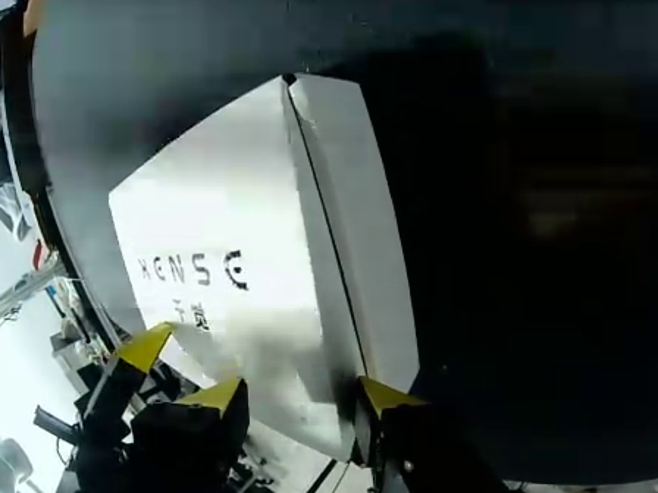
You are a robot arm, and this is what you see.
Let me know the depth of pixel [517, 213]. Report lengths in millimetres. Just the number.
98

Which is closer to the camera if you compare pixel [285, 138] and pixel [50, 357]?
pixel [285, 138]

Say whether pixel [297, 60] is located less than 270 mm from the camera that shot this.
yep

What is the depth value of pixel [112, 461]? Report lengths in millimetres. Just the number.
120

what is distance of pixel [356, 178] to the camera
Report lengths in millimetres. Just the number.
101

